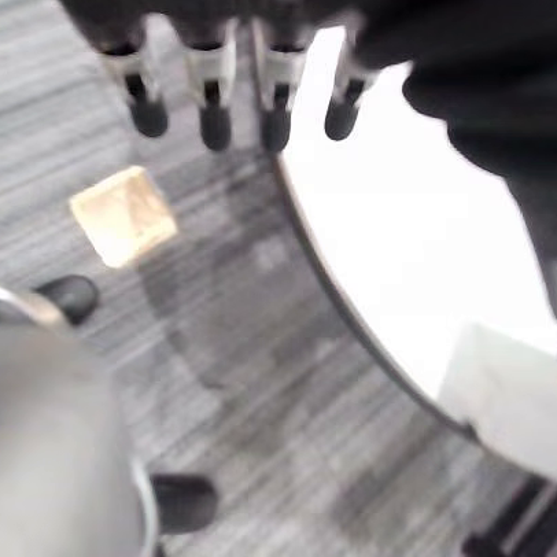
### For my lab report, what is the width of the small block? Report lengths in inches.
4.7

